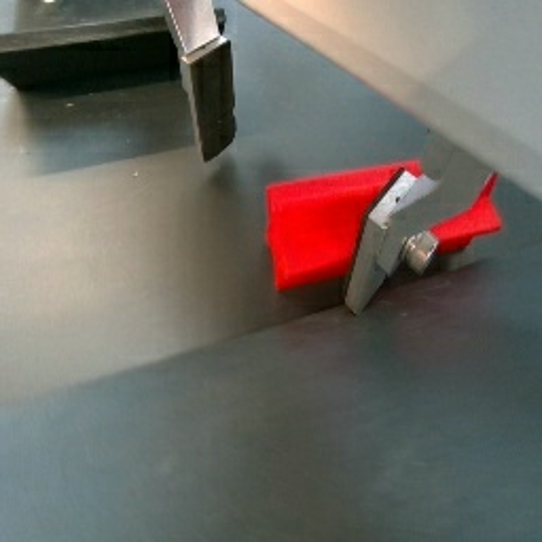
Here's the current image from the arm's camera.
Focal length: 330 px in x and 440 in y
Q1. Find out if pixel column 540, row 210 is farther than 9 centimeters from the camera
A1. yes

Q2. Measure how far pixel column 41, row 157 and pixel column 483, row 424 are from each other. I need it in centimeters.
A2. The distance is about 20.7 centimeters.

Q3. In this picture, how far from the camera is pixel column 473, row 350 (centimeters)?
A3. Somewhere near 10.0 centimeters.

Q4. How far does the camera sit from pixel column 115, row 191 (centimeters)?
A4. I'd say 16.7 centimeters.

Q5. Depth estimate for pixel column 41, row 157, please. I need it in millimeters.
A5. 172 millimeters.

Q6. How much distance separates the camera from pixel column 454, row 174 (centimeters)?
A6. I'd say 8.4 centimeters.

